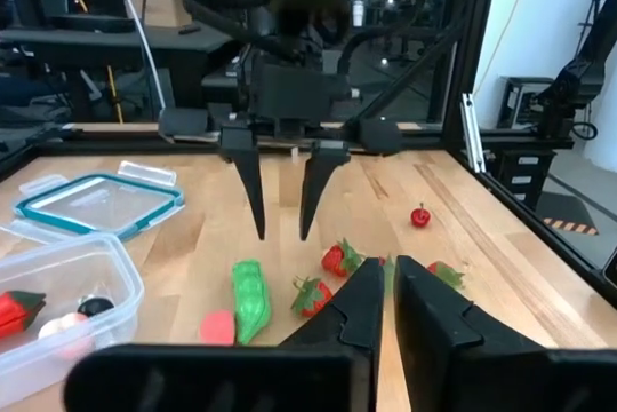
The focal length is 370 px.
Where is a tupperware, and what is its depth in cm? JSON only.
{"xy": [79, 268], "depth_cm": 32.9}
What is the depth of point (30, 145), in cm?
58.7
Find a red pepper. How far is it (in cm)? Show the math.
Location: (15, 307)
Endpoints: (15, 291), (15, 333)
Size in the image = 333 − 291 = 42 px
Actual size ≈ 3.3 cm
Depth = focal length × actual size / size in the image = 370 × 3.3 / 42 = 29.1 cm
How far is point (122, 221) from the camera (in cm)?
43.9
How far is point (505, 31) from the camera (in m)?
3.038
